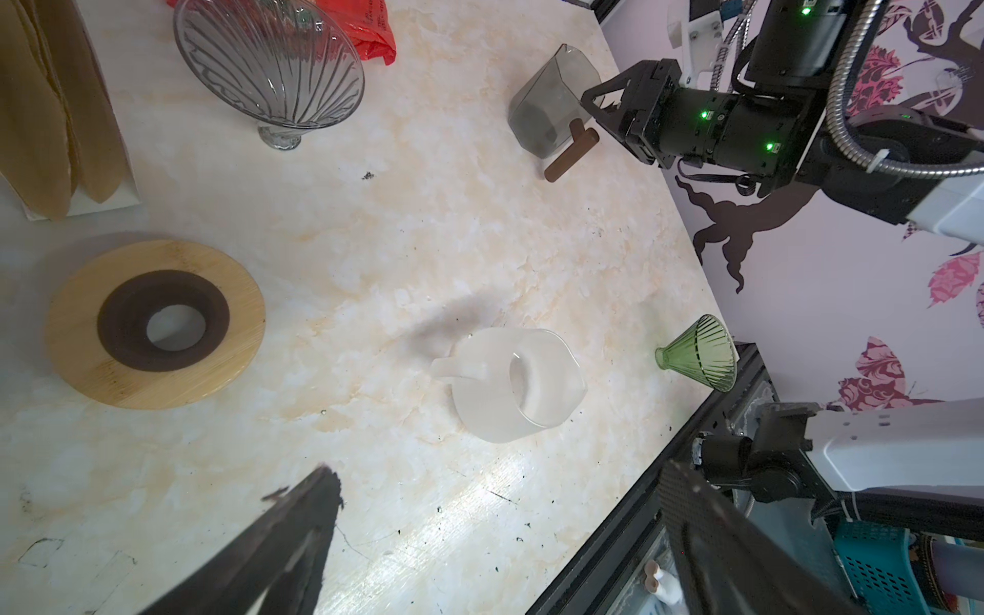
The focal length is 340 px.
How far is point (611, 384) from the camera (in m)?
0.446
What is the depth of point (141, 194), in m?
0.242
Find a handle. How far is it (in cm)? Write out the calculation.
Location: (569, 157)
Opposite edges: (544, 172), (588, 128)
Apparent size = sqrt((588 - 544)^2 + (172 - 128)^2) = 62 px
Physical size ≈ 7.3 cm
Distance = focal length * physical size / apparent size = 340 * 7.3 / 62 = 40.0 cm
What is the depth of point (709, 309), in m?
0.633
